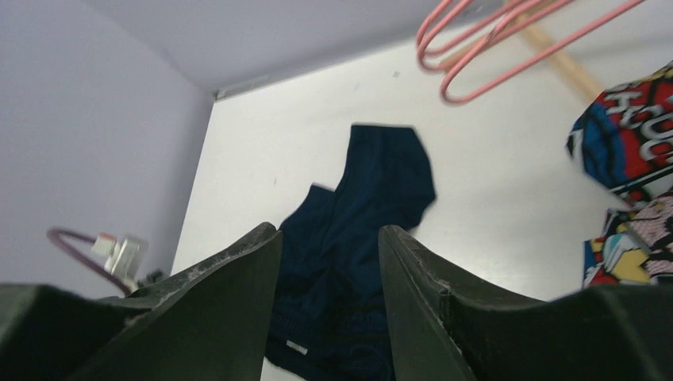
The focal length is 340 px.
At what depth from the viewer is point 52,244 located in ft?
2.045

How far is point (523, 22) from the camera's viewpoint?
0.537m

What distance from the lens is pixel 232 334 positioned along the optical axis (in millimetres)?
86

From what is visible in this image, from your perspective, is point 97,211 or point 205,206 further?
point 205,206

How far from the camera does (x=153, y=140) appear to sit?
2.687ft

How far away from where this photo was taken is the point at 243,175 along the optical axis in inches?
30.60

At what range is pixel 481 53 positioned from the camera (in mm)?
594

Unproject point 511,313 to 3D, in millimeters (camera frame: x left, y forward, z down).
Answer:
(-23, 43, 16)

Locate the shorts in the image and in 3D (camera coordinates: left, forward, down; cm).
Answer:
[366,230], at (-5.0, 53.4, 6.5)

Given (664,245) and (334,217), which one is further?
(334,217)

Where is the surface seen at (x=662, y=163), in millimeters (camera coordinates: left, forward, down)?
(-357, 369, -27)

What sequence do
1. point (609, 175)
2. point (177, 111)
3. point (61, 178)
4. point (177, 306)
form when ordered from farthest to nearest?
point (177, 111) → point (61, 178) → point (609, 175) → point (177, 306)

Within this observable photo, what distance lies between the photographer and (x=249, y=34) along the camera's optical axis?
75.1cm

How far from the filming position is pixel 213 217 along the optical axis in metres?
0.775

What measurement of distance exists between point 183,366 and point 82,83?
82.7 cm

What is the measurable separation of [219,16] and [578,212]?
72.9 centimetres

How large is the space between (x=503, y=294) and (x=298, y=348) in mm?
459

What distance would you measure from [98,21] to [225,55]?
0.264 meters
